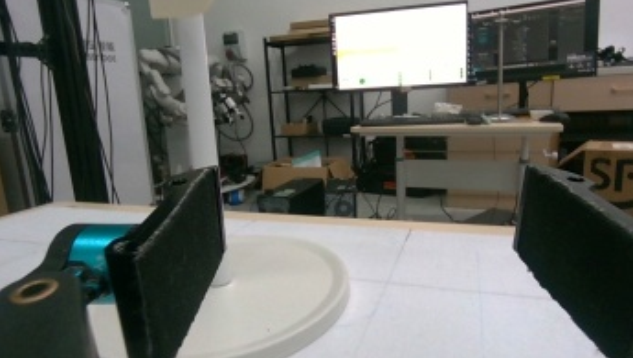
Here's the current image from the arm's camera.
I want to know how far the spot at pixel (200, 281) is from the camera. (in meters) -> 0.089 m
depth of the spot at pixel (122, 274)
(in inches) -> 2.5 in
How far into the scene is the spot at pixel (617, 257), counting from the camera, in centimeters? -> 6.7 cm
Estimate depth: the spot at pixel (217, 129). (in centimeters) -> 370.6 cm
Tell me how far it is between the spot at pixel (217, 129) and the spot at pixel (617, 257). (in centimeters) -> 379.3 cm
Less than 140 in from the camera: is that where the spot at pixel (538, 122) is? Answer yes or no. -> Yes
